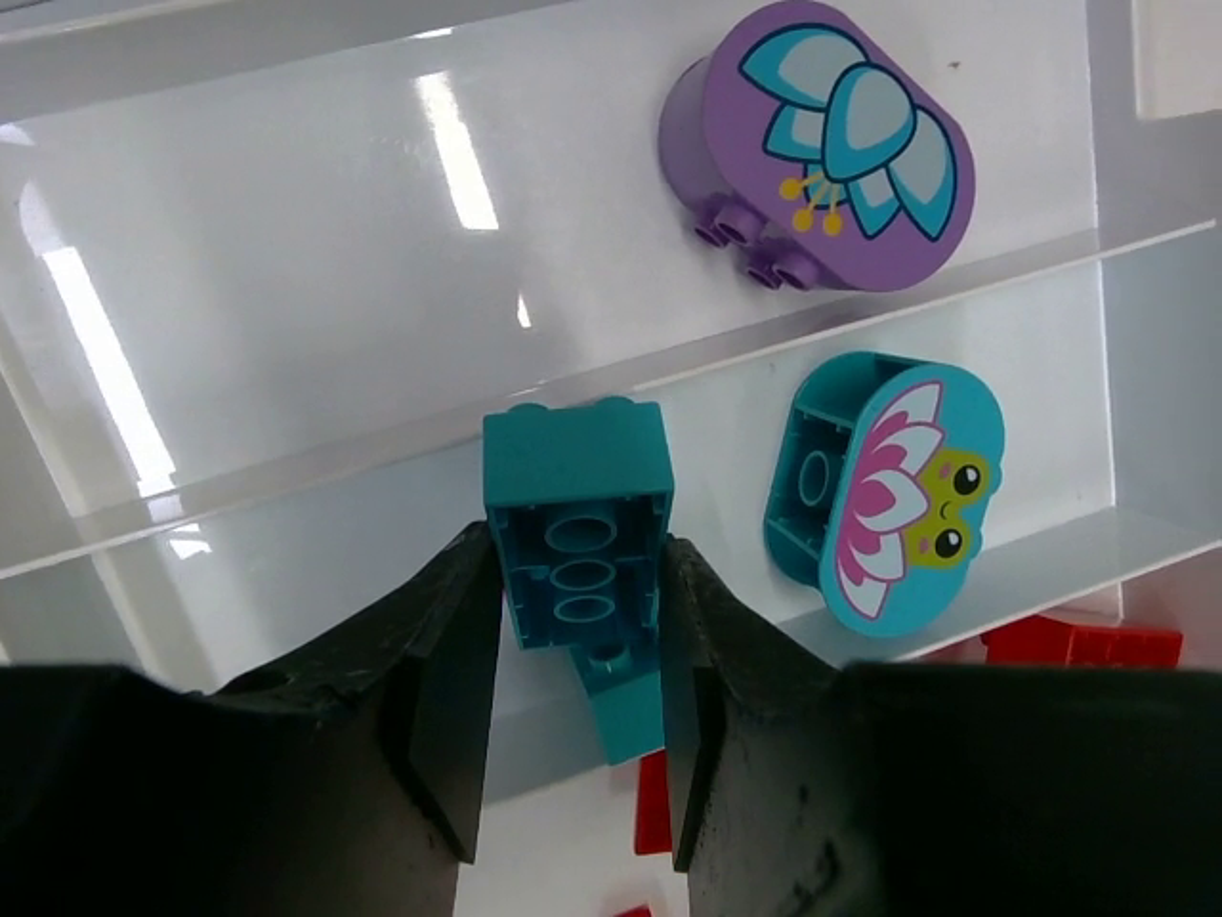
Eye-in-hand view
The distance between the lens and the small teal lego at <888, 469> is 16.2 centimetres.
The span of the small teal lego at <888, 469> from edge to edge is 4.8 centimetres.
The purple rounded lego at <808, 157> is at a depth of 14.3 centimetres.
